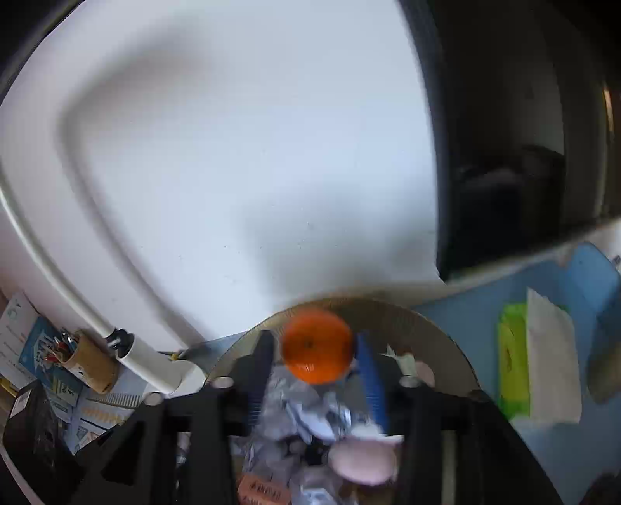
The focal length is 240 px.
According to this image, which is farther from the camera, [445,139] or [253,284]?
[253,284]

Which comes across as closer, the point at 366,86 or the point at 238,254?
the point at 366,86

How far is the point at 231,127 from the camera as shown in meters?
0.144

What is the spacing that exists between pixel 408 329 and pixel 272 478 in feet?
0.607

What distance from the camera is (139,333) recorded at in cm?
31.2

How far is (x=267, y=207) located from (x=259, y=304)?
124 millimetres

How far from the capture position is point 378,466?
132mm

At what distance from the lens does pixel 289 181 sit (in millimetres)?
182

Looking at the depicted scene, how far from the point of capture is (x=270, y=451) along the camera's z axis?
16.3cm

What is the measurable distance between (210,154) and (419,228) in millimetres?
198

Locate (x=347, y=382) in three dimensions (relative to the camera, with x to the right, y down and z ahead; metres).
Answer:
(0.027, 0.087, 0.177)

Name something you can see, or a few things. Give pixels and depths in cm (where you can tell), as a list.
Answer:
- round woven basket (439, 330)
- pen cup (89, 361)
- orange ball (316, 346): 11.0 cm
- green packet (512, 350): 16.3 cm

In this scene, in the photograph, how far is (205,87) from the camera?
117 mm

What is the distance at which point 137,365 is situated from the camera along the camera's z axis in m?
0.239

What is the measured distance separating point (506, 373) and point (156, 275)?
387 mm

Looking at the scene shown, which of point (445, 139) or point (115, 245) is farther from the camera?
point (115, 245)

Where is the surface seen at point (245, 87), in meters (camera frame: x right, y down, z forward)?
(-0.046, -0.126, 0.122)

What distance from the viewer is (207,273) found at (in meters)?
0.241
